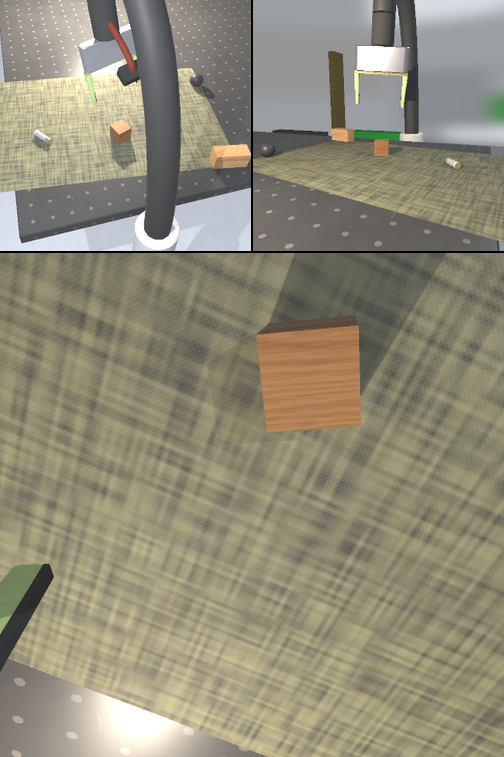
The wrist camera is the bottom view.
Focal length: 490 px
Operator: depth of the cube @ (309, 374)
Robot: Estimated at 18.3 centimeters.
Operator: Say how far the cube @ (309, 374) is from the spot at (178, 399).
Robot: Somewhere around 7.8 centimeters.
Operator: I'd like the distance from the camera to the spot at (178, 399).
Robot: 23.5 centimeters, roughly.
Operator: Give me the range from the camera to the spot at (247, 320).
Robot: Depth: 21.4 centimeters.
Operator: Measure how far the spot at (247, 320) and the spot at (175, 297) are from each other.
Robot: Somewhere around 3.3 centimeters.
